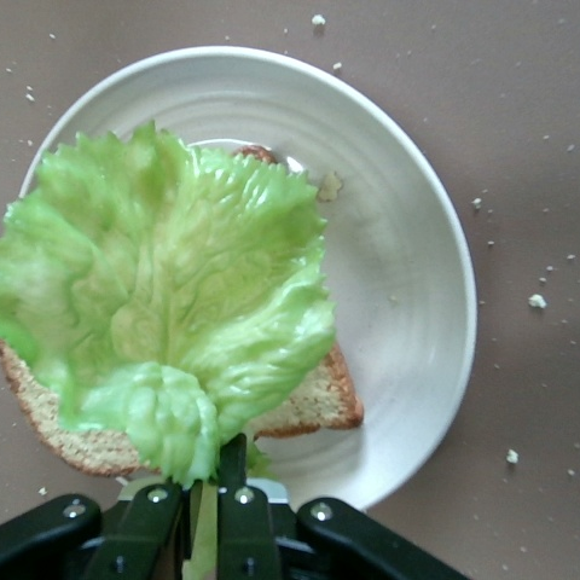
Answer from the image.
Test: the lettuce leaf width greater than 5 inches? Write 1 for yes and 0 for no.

0

